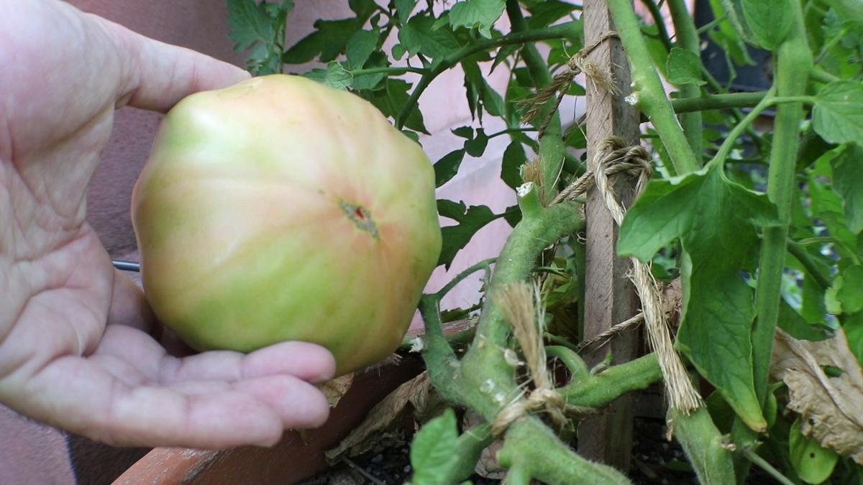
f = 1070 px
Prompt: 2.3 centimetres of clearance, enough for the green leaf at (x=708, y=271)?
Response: No.

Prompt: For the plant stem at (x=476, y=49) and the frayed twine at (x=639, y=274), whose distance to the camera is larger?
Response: The plant stem.

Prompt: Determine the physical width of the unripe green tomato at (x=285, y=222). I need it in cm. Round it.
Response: 10 centimetres.

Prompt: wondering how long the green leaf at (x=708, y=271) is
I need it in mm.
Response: 88 millimetres.

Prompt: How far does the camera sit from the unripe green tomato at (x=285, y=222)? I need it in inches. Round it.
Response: 14 inches.

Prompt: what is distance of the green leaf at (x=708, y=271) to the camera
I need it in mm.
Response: 365 millimetres.

